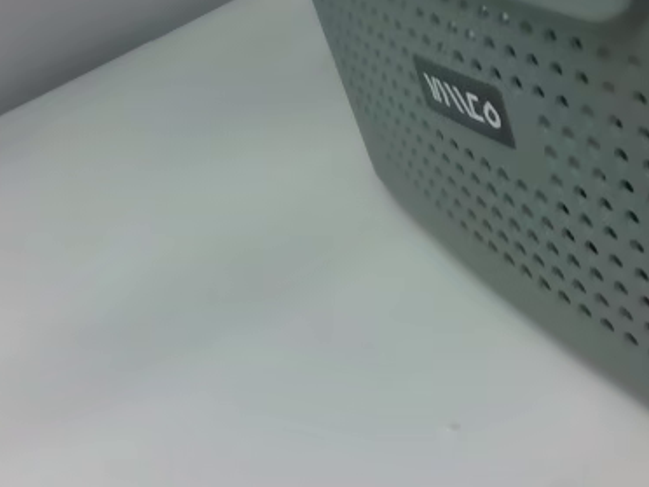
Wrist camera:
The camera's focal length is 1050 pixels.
pixel 35,152 z-depth: 68.0 cm
depth reading for pixel 286,74: 65.2 cm
pixel 487,32 observed depth: 30.3 cm
